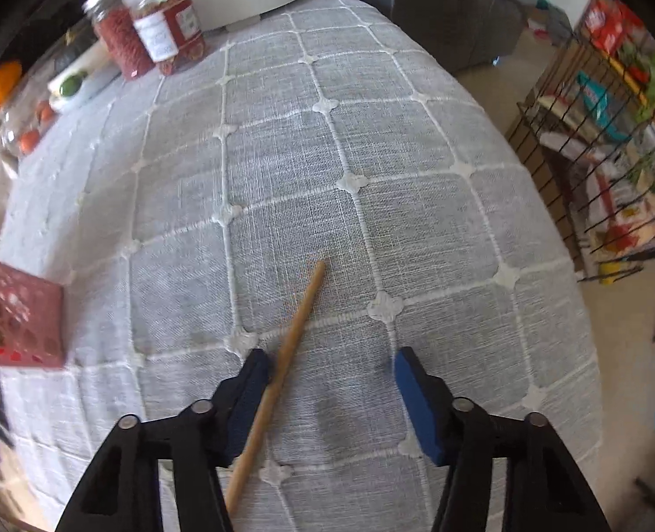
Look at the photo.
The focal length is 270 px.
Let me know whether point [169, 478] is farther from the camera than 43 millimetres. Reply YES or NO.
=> YES
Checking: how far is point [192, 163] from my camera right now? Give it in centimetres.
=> 15.3 centimetres
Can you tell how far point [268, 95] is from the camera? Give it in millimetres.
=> 168 millimetres
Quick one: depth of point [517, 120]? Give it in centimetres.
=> 31.7 centimetres
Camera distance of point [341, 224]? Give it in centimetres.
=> 13.6 centimetres
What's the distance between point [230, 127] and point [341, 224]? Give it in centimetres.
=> 10.8 centimetres
